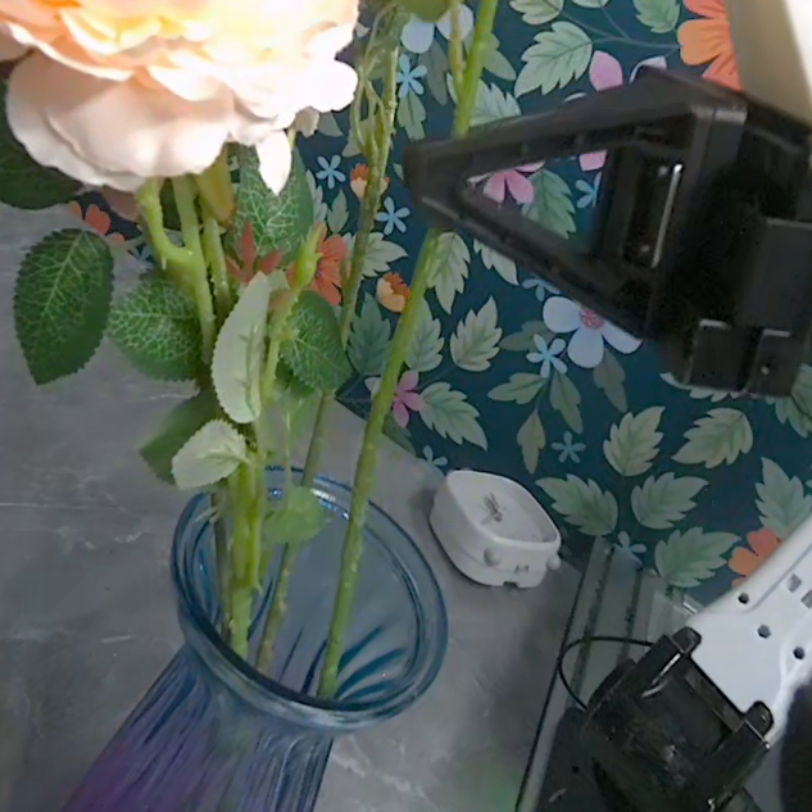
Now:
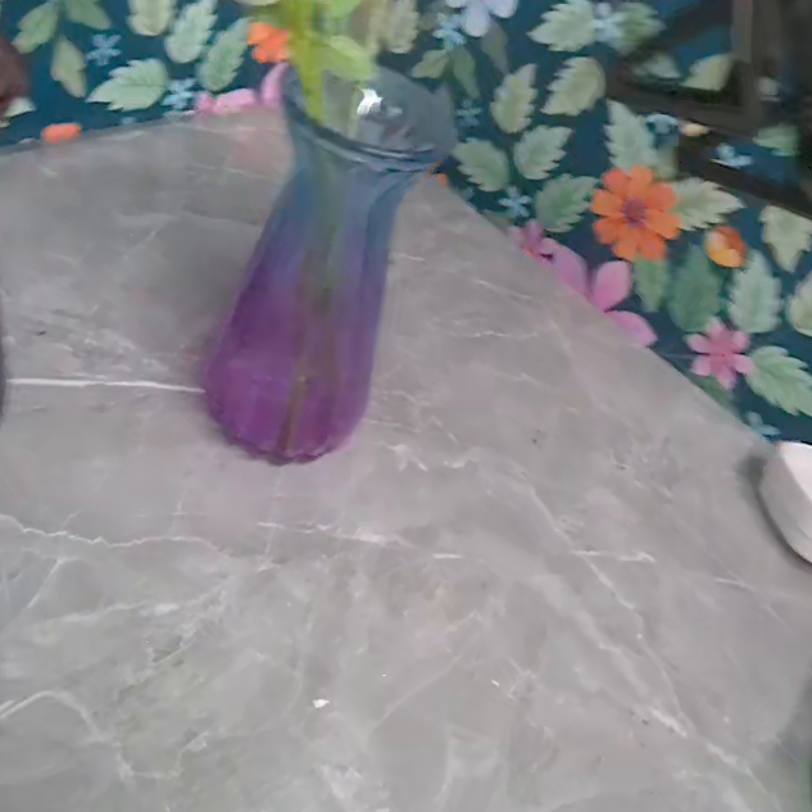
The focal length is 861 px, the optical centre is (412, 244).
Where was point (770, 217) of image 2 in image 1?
[431, 263]
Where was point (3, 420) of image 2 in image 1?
out of view
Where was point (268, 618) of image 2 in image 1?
out of view
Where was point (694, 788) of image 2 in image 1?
out of view
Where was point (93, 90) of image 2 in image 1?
out of view
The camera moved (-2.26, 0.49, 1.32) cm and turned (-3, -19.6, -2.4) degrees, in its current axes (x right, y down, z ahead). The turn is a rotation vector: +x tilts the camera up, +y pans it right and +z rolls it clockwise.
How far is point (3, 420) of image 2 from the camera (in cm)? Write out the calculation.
In image 1: out of view, so can't triangulate
Estimated depth: about 50.4 cm
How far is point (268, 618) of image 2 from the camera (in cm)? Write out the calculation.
In image 1: out of view, so can't triangulate
Estimated depth: about 46.2 cm
